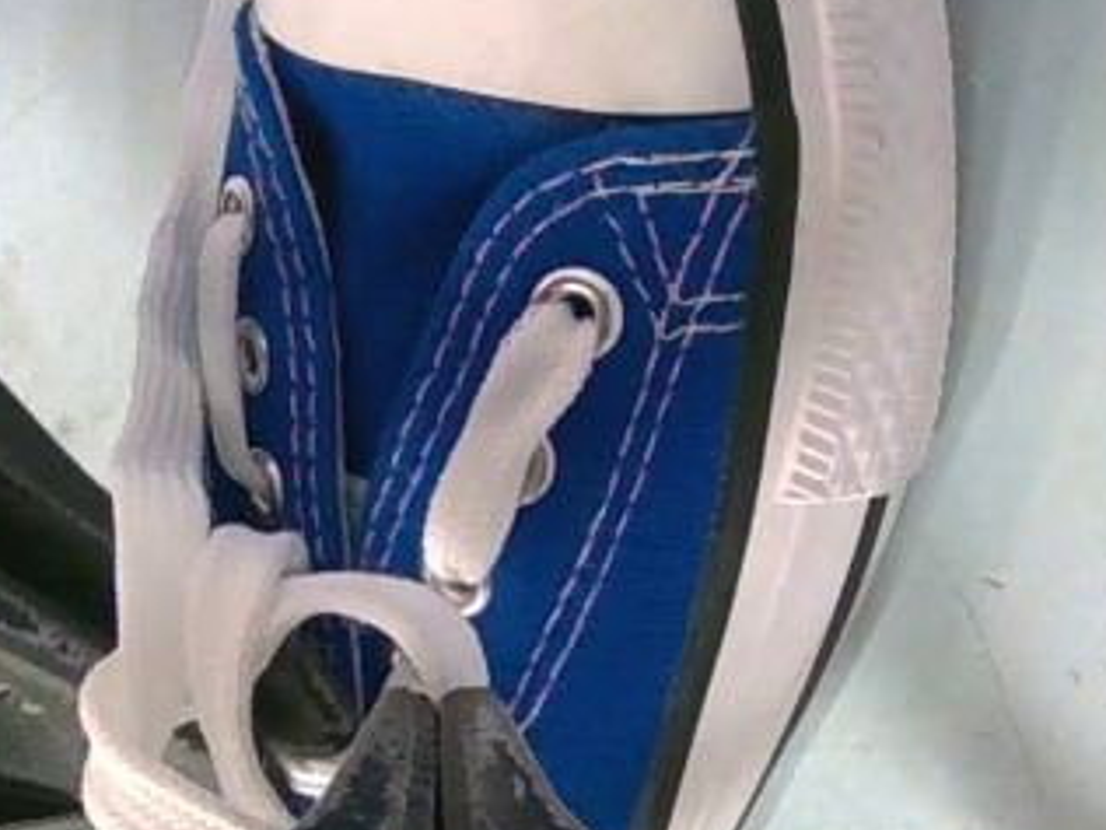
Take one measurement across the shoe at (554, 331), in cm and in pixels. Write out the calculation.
Physical span: about 9.3 cm
Edge pixels: (149, 280), (940, 380)
Span in the image = sqrt((940 - 149)^2 + (380 - 280)^2) = 797 px
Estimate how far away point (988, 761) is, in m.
0.174
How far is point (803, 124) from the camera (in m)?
0.141
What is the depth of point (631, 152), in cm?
14.5
